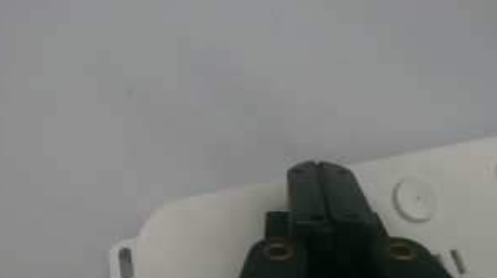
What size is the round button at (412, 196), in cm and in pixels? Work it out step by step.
Real span ≈ 1.5 cm
Edge pixels: (404, 180), (424, 220)
Span in pixels = √((424 - 404)² + (220 - 180)²) = 45 px
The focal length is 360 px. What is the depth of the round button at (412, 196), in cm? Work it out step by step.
Distance from the camera = focal length · real span / span in pixels = 360 · 1.5 / 45 = 12.0 cm
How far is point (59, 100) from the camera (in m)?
0.150
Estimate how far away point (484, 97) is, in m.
0.186
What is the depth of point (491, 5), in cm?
21.5
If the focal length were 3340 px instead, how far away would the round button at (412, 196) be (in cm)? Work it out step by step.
Distance from the camera = focal length · real span / span in pixels = 3340 · 1.5 / 45 = 111.3 cm
